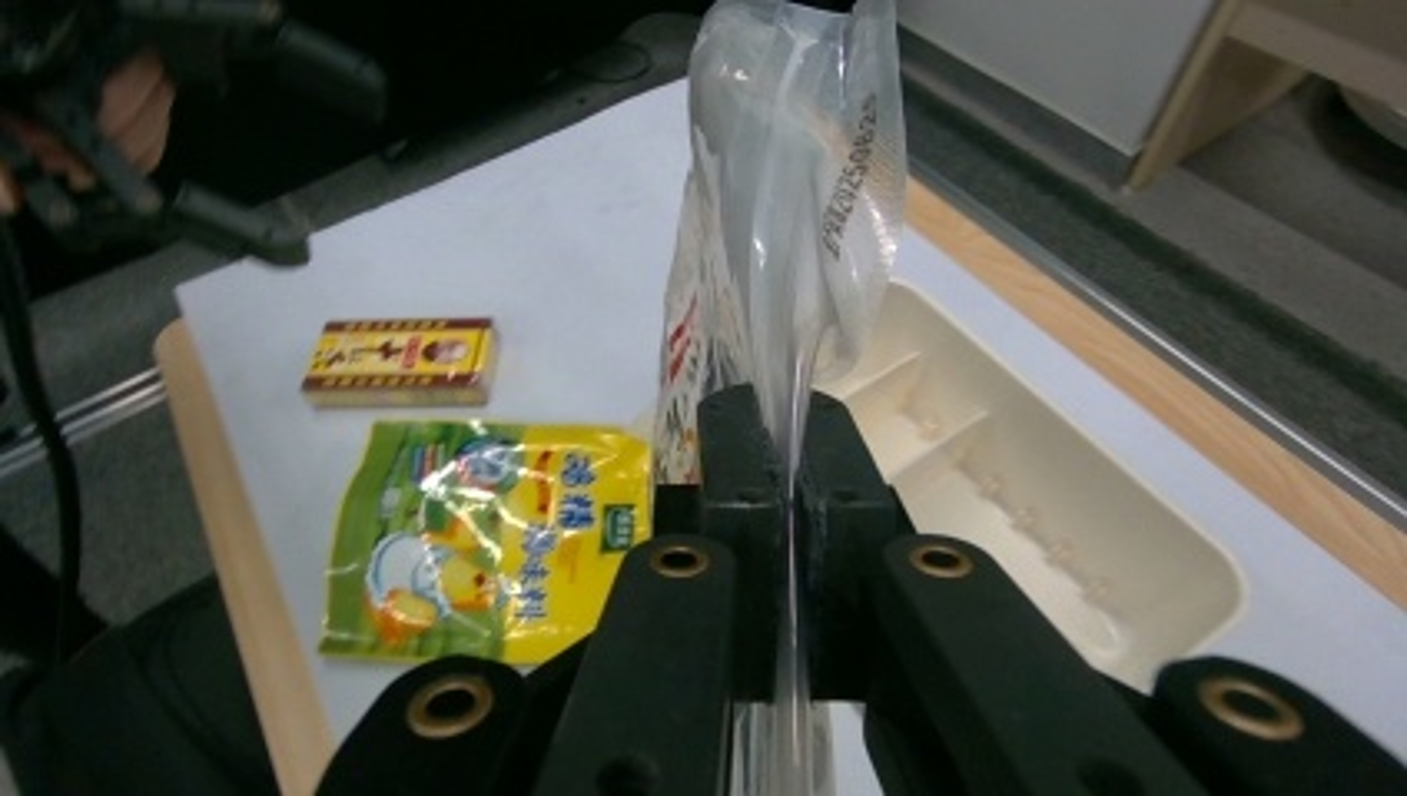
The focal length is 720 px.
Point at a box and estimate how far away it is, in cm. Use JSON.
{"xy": [403, 359], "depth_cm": 47.9}
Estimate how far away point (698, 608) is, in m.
0.063
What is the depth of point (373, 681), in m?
0.384
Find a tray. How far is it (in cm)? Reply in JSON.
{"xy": [1063, 532], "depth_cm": 38.3}
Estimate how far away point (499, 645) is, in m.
0.387
